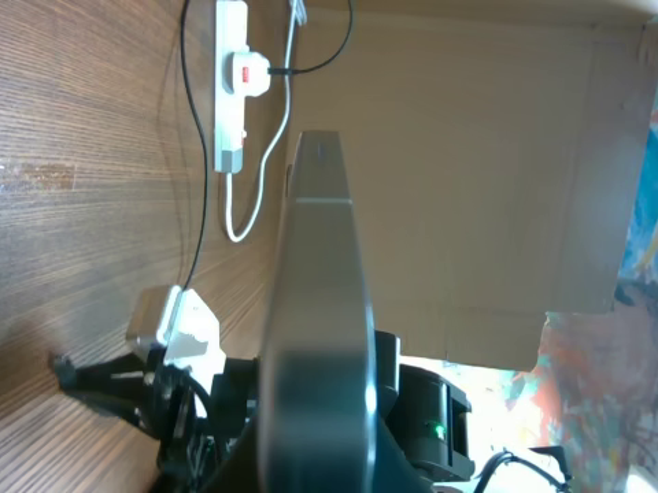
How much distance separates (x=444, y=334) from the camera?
3.499ft

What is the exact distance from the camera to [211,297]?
24.48 inches

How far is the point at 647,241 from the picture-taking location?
2.527 meters

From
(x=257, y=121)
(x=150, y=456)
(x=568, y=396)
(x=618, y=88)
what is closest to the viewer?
(x=150, y=456)

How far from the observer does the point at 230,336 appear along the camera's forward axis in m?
0.748

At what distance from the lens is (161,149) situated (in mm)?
417

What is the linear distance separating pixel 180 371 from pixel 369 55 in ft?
2.731

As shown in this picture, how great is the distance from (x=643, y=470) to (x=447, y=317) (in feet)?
8.325

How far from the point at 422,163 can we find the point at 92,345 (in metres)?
0.783

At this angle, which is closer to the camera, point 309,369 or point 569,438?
point 309,369

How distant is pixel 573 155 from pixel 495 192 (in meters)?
0.176

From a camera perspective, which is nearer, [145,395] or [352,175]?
[145,395]

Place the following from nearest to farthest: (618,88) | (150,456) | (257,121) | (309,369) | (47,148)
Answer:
(309,369), (47,148), (150,456), (257,121), (618,88)

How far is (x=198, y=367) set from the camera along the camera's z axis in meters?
0.274

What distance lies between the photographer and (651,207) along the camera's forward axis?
2509 mm

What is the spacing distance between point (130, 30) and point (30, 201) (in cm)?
16.5

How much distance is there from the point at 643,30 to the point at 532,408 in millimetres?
2349

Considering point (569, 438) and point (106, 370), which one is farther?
point (569, 438)

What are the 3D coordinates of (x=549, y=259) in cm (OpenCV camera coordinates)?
(50.0, 3.0, 101.8)

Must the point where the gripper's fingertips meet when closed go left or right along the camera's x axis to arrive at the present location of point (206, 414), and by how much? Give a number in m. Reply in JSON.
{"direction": "left", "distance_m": 0.079}

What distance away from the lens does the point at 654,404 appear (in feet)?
8.539

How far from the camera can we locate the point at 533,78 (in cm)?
91.4

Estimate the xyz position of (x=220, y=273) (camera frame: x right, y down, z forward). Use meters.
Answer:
(-0.159, 0.039, 0.643)

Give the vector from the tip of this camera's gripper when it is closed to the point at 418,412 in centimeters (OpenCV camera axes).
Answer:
(6.5, 8.2, 21.5)

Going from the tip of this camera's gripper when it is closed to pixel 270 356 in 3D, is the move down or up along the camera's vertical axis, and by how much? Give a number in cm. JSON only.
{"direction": "up", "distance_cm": 1.9}

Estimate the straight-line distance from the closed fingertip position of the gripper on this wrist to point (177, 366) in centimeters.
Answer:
18.4

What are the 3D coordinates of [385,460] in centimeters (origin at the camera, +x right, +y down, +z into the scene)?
(0.8, 3.2, 6.7)
